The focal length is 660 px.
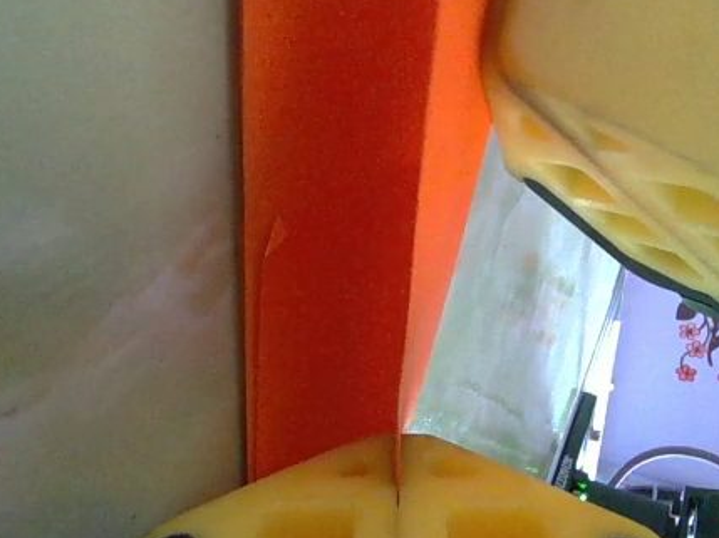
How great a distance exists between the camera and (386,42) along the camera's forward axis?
5.8 cm

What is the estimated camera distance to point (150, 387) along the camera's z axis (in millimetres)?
65

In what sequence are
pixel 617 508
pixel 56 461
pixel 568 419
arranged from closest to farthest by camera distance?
1. pixel 56 461
2. pixel 617 508
3. pixel 568 419

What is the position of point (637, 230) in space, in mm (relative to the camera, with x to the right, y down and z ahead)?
(39, -5, 91)

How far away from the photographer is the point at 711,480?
69.6 cm

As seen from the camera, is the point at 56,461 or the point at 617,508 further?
the point at 617,508

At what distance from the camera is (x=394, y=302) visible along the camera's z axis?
2.90 inches

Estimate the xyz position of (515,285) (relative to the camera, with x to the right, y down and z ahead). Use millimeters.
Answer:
(48, 5, 203)

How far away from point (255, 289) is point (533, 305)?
18.1cm

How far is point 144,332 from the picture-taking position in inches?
2.48

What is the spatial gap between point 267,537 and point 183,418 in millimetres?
15

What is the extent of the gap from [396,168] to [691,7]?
0.032 meters

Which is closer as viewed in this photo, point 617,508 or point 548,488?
point 548,488

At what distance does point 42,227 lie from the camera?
51mm

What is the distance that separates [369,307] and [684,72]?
0.041 m

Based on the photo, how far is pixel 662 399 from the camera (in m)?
0.699

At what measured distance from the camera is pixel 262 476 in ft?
0.278

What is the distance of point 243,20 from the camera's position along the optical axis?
0.212ft

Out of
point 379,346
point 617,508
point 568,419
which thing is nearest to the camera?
point 379,346

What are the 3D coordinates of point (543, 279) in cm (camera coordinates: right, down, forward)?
(7.0, 0.4, 24.6)

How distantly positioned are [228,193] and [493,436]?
0.173 meters

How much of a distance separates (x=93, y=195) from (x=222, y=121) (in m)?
0.017

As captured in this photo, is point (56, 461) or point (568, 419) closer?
point (56, 461)
